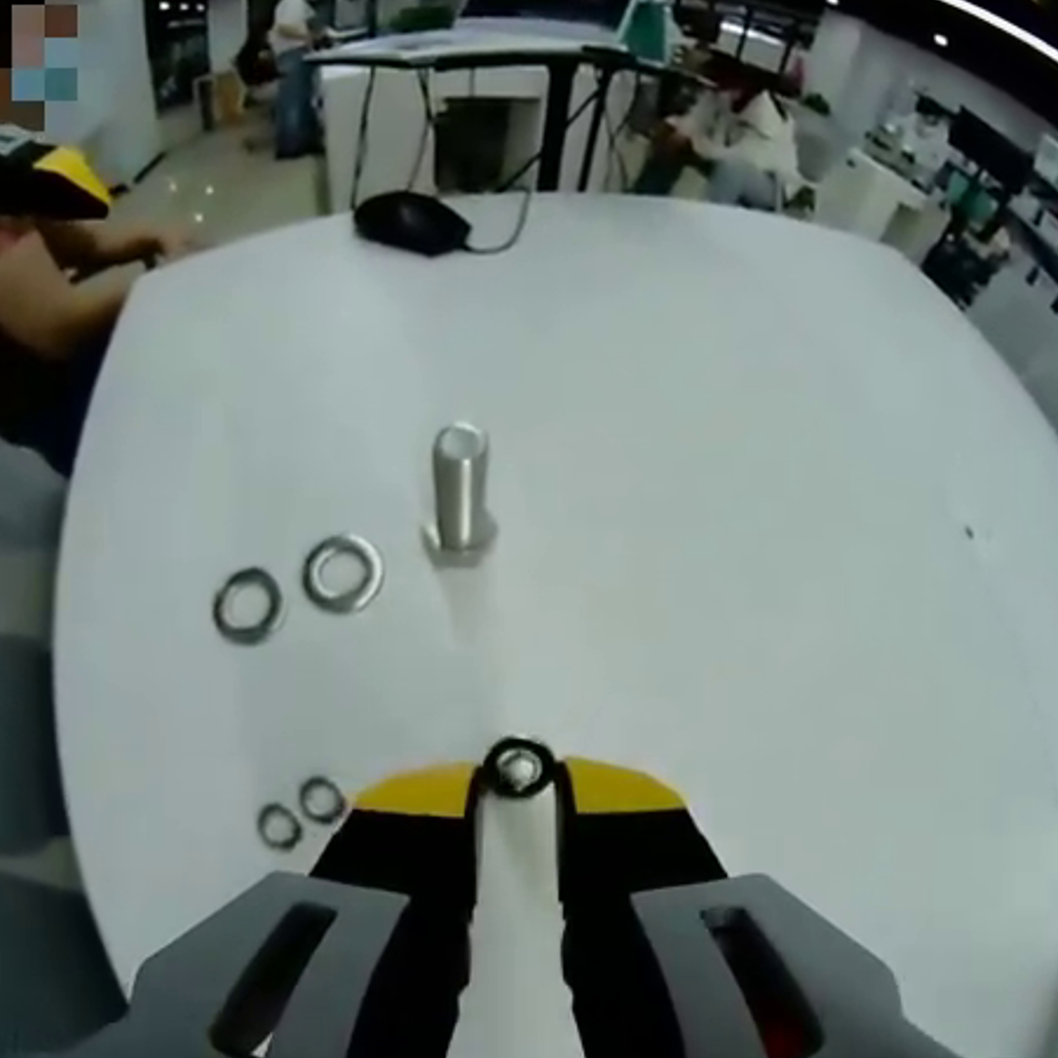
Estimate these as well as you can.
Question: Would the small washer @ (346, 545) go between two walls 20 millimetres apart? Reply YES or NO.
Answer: NO

